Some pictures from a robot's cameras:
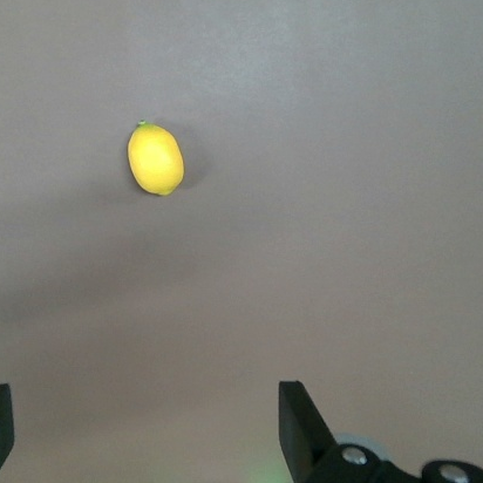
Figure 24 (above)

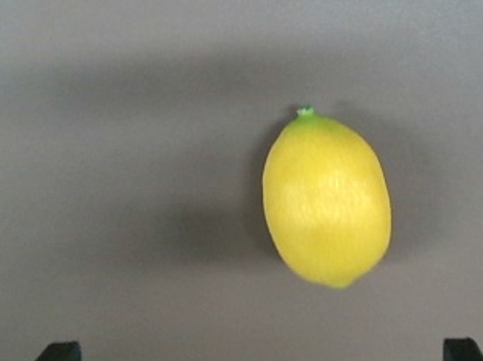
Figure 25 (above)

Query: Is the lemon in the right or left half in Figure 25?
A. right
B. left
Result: A. right
